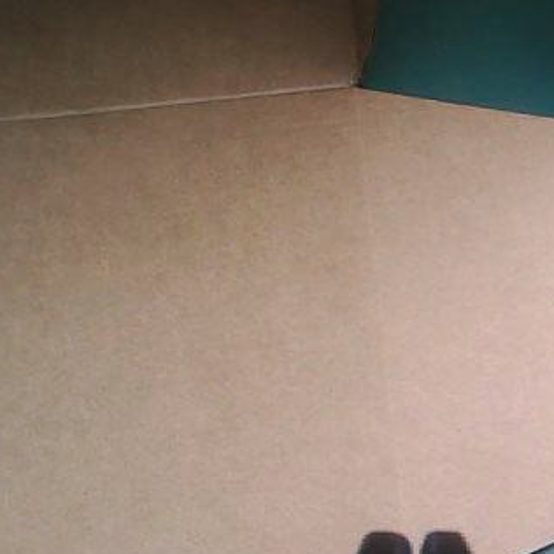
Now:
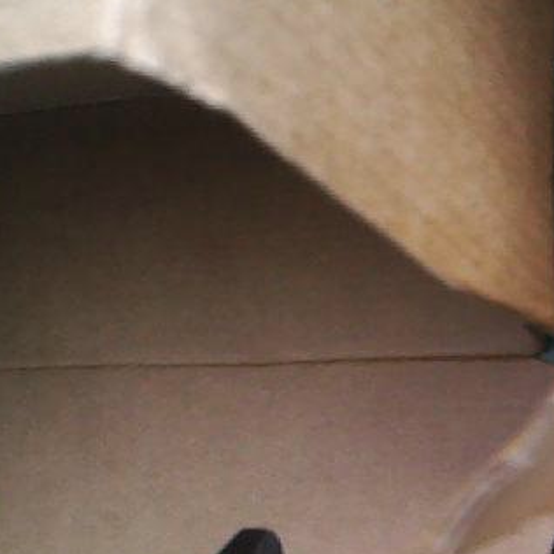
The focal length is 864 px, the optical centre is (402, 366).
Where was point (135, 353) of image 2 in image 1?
[6, 81]
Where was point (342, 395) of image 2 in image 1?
[230, 108]
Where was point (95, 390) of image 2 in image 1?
out of view
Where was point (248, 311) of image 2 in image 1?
[133, 47]
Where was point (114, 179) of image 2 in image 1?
out of view
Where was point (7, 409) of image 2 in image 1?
out of view
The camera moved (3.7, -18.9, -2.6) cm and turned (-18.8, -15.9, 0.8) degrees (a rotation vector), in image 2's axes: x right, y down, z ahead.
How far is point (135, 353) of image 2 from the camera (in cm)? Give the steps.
In image 1: (6, 81)
Lens distortion: small
Corrected for the turn = (6, 81) rotated by (18.8, 15.9, -0.8) degrees = (222, -235)
Shift in y = -235 − 353 = -588 px
Pixels from centre = -235 − 366 = -601 px
Depth = (focal length × move down − pixels from centre × move ahead) / shift = (864 × (-18.9) − (-601) × (-2.6)) / (-588) = (-16329.6 − 1562.6) / (-588) = -17892.2 / (-588) = 30.4 cm
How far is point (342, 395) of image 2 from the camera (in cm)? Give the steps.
In image 1: (230, 108)
Lens distortion: small
Corrected for the turn = (230, 108) rotated by (18.8, 15.9, -0.8) degrees = (460, -240)
Shift in y = -240 − 395 = -635 px
Pixels from centre = -240 − 366 = -606 px
Depth = (focal length × move down − pixels from centre × move ahead) / shift = (864 × (-18.9) − (-606) × (-2.6)) / (-635) = (-16329.6 − 1575.6) / (-635) = -17905.2 / (-635) = 28.2 cm
